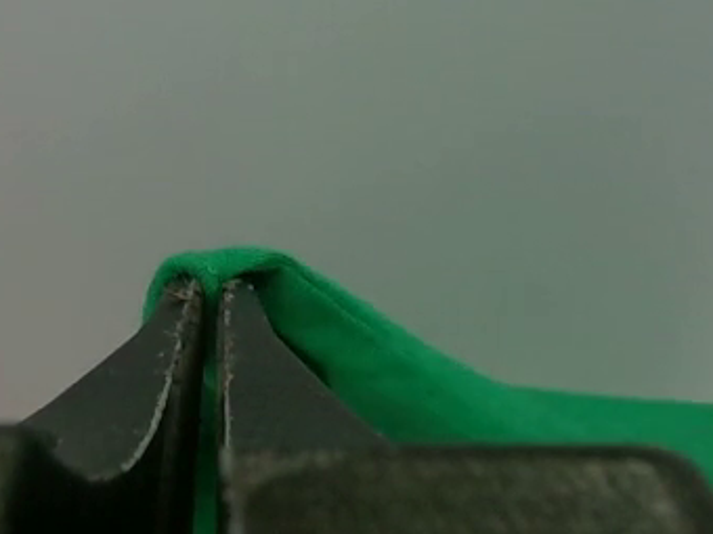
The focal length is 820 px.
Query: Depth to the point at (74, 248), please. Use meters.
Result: Its depth is about 0.442 meters.
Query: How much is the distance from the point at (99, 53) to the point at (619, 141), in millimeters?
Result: Just about 302 millimeters.
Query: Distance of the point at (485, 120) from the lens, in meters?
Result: It's about 0.462 meters away.
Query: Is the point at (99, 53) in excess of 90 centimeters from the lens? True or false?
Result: false
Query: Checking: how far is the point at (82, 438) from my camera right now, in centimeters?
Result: It's about 7.7 centimeters away.
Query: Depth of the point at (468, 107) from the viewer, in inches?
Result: Around 17.9 inches.
